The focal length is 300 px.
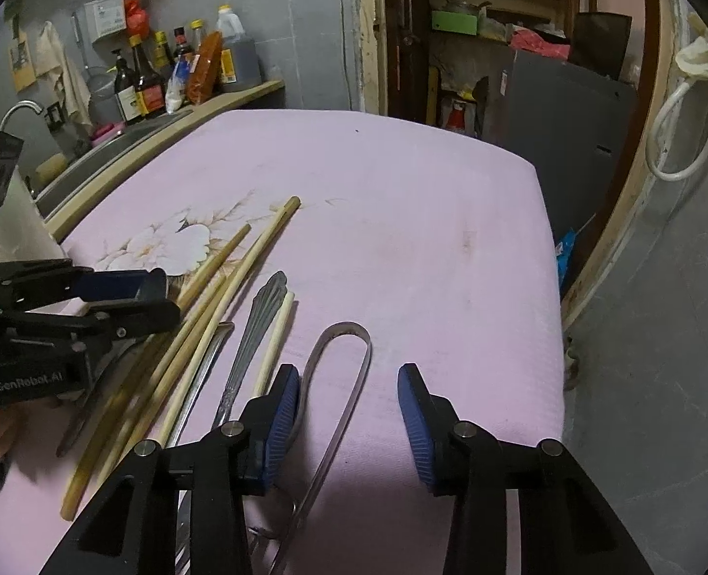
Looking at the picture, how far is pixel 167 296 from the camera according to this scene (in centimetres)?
16.8

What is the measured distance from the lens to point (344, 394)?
0.407 ft

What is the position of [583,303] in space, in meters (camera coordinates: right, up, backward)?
(0.745, -0.046, -0.766)

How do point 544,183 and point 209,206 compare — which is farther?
point 544,183

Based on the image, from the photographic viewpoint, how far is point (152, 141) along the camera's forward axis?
1.355 feet

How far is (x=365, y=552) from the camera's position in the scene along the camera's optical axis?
0.078 metres

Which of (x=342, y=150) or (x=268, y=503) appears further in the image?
(x=342, y=150)

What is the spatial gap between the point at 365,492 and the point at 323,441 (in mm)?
27

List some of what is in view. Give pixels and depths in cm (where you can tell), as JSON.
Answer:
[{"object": "table", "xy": [519, 262], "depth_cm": 17.1}, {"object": "tap", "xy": [24, 104]}, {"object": "chopsticks", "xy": [230, 272], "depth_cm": 17.9}]

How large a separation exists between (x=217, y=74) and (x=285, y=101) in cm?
20.2

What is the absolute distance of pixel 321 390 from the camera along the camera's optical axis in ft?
0.412

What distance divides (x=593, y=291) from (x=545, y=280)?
32.93 inches

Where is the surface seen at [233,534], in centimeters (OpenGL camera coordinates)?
(-2.2, -4.6, -3.8)

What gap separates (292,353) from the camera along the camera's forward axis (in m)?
0.138

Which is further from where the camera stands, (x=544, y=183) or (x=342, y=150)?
(x=544, y=183)

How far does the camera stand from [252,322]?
0.152m

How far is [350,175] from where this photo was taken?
0.241 meters

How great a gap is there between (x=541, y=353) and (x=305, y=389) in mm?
117
